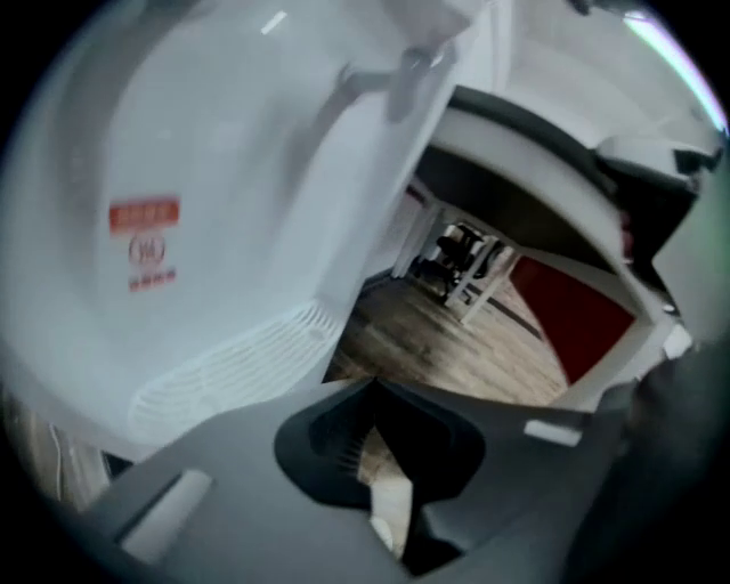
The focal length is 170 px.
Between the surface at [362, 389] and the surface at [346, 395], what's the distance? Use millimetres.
12 mm
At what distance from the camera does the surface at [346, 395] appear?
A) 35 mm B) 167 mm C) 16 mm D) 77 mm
D)
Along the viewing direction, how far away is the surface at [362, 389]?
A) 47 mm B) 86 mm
B)
